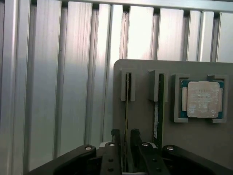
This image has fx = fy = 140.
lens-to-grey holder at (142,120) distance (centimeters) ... 18
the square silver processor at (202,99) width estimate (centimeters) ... 4
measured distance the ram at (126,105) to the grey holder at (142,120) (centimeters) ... 4
